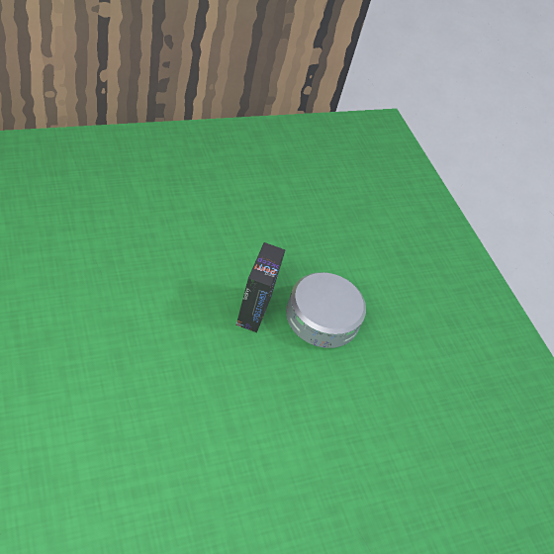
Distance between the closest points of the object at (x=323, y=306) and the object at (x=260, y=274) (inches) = 0.8
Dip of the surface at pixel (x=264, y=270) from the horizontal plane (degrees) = 0
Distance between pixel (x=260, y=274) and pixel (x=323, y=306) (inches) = 3.6
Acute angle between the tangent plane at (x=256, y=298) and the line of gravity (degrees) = 0
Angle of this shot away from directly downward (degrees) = 41
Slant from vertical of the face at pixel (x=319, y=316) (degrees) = 90
